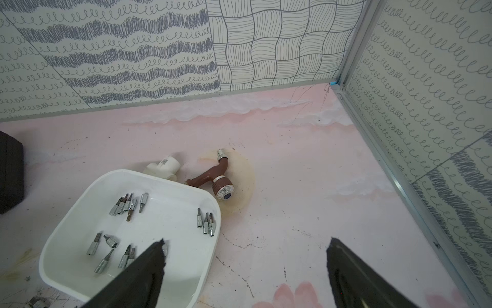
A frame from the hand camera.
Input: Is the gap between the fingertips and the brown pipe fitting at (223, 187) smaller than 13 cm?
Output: no
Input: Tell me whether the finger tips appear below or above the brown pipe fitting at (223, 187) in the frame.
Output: below
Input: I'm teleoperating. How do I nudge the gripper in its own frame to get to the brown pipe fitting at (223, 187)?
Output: left: 4.0 cm; down: 11.1 cm; forward: 19.2 cm
